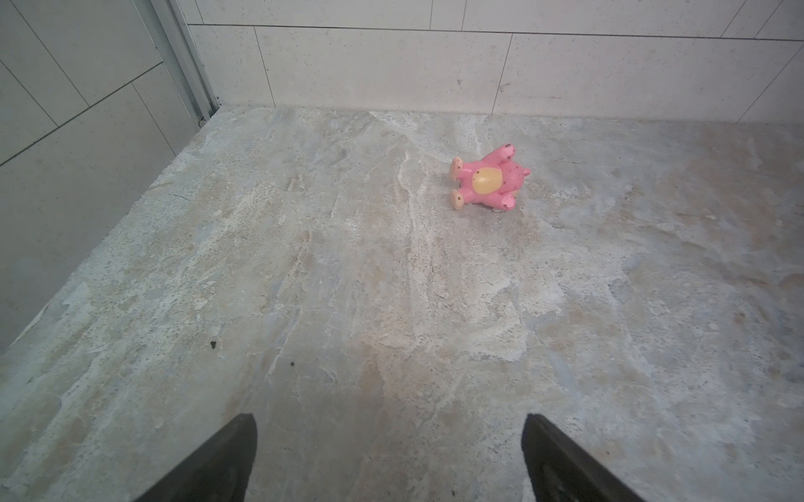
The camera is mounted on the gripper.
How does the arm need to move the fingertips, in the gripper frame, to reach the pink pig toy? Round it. Right 0.08 m, up 0.04 m, forward 0.16 m
